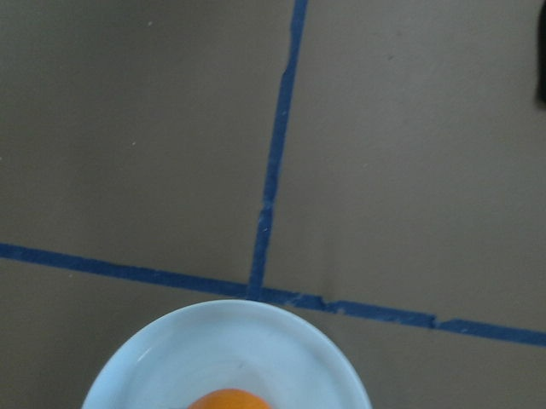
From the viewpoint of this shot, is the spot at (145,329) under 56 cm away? yes
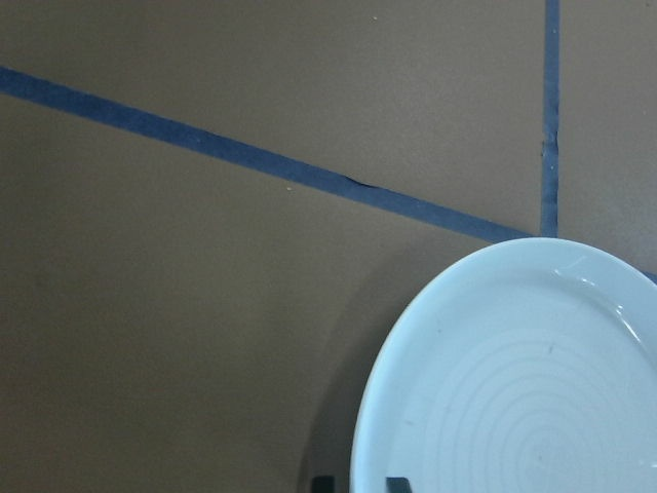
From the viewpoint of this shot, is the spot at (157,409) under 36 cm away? yes
